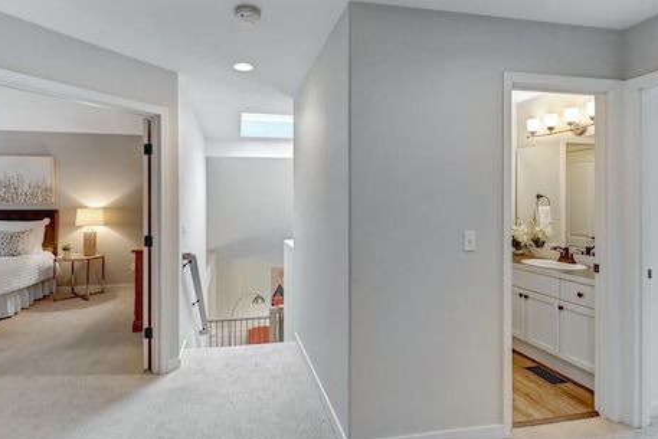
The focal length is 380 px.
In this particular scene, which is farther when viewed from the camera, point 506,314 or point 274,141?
point 274,141

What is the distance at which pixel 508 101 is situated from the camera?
219cm

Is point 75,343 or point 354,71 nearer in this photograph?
point 354,71

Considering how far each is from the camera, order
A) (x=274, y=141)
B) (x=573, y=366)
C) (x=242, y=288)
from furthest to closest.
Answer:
(x=242, y=288) → (x=274, y=141) → (x=573, y=366)

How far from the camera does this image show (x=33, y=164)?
5.45m

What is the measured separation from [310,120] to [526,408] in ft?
8.17

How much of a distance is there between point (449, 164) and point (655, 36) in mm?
1425

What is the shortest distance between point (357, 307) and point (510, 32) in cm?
179

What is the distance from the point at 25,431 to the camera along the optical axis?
2198mm

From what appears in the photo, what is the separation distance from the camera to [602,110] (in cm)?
243

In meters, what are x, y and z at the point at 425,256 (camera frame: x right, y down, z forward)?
(0.51, 0.20, 2.09)

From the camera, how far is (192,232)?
417cm

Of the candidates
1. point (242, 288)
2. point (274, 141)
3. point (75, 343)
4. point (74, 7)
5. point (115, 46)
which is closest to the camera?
point (74, 7)

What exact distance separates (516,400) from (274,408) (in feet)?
5.30

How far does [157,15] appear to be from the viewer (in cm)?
201

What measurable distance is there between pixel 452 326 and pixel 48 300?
220 inches

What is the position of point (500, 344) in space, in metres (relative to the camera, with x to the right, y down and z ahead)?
(0.96, 0.70, 2.24)

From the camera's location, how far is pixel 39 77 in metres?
2.14

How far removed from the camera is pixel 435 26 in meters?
2.05

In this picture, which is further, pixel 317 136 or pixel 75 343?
pixel 75 343

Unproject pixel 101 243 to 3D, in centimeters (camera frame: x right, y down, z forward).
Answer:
(-363, 38, 580)

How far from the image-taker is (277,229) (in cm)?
718

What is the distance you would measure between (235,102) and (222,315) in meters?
4.98
